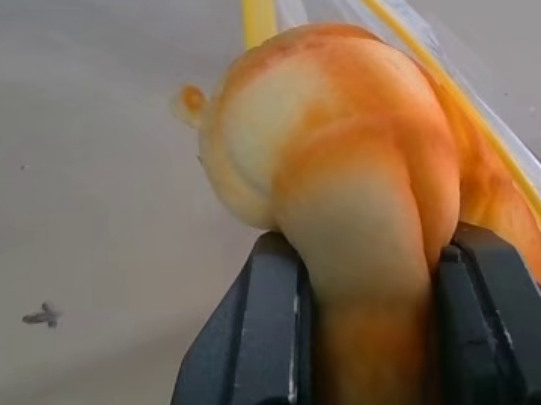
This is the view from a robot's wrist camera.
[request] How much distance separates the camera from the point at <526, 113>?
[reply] 0.282 m
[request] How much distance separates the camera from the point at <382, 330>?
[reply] 0.069 m
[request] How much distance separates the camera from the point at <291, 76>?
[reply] 0.078 m
